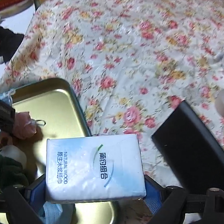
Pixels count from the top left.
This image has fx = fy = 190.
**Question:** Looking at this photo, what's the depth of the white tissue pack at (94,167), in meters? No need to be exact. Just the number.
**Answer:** 0.12

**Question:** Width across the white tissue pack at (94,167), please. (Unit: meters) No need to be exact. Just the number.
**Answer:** 0.04

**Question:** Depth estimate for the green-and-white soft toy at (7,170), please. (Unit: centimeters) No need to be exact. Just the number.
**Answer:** 25

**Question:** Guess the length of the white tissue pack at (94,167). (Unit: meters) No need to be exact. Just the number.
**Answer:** 0.06

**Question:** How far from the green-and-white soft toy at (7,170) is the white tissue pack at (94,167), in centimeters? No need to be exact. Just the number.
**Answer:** 18

